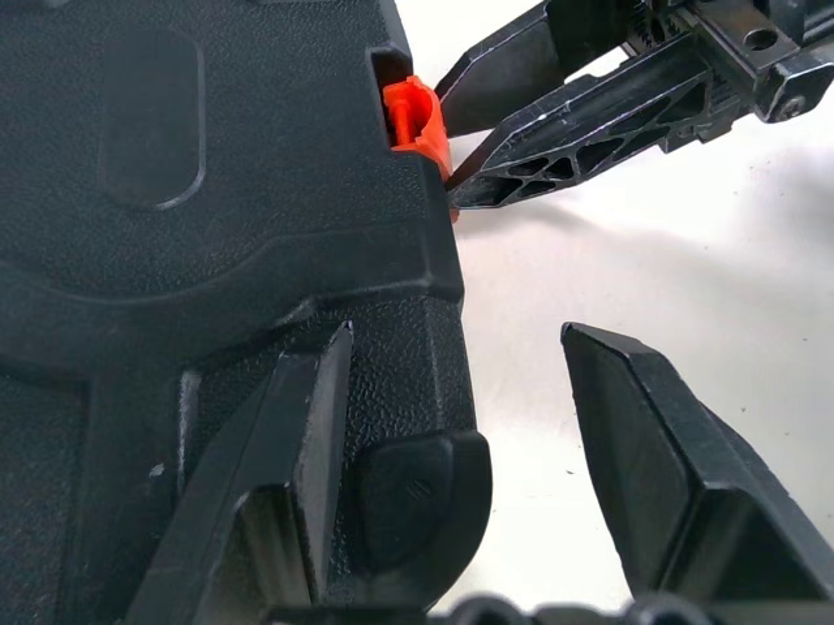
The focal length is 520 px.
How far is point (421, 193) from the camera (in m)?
0.13
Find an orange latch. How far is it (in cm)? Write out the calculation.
Location: (412, 104)
Opposite edges: (395, 136), (443, 124)
Size in pixels = sqrt((443 - 395)^2 + (136 - 124)^2) = 49 px
Physical size ≈ 1.4 cm
Distance from the camera = focal length * physical size / size in pixels = 520 * 1.4 / 49 = 14.9 cm
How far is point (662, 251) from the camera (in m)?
0.18
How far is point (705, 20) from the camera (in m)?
0.12
